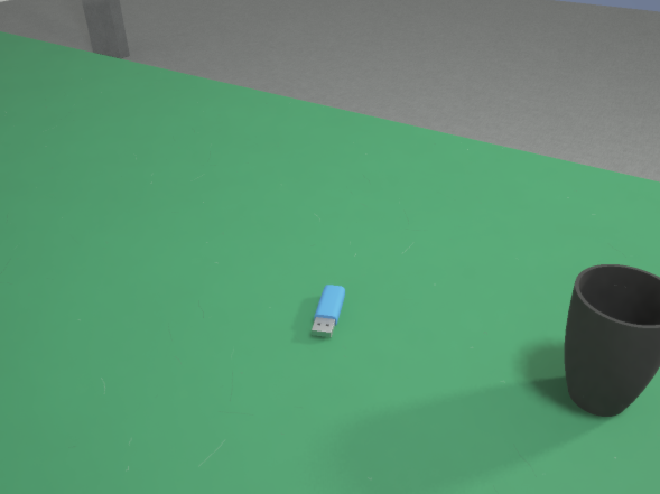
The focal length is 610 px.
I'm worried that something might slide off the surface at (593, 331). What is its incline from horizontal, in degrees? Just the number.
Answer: 89
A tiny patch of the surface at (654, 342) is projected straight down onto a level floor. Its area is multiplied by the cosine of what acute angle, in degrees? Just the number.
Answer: 89
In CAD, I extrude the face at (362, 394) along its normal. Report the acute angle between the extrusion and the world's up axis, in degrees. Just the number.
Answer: 0
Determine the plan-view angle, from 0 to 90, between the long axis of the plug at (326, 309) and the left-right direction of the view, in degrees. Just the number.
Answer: 79
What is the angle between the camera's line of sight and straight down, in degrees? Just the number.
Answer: 56
